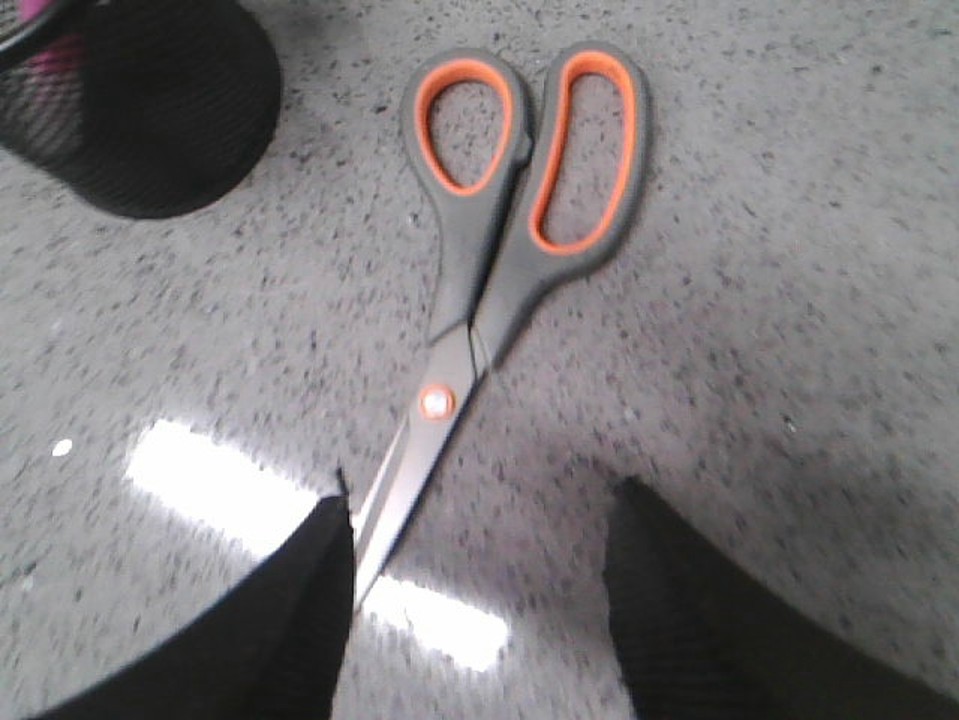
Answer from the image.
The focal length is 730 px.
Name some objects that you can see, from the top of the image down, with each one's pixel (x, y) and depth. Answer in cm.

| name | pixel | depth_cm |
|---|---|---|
| pink object | [63, 54] | 16.5 |
| black mesh cup | [143, 108] | 19.2 |
| gray and orange scissors | [498, 263] | 21.2 |

